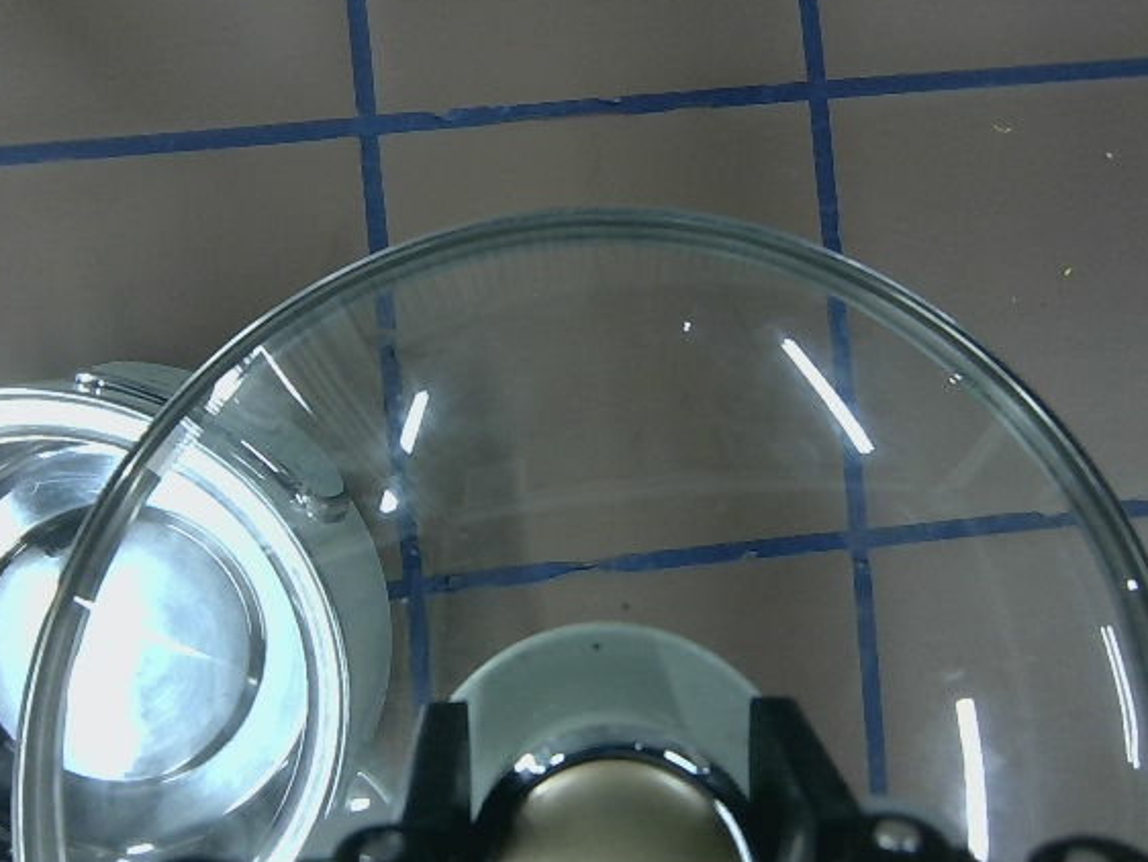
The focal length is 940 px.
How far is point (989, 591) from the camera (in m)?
0.492
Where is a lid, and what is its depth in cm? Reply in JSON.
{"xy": [693, 429], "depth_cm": 45.9}
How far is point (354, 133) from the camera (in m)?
0.480
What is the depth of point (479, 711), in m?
0.158
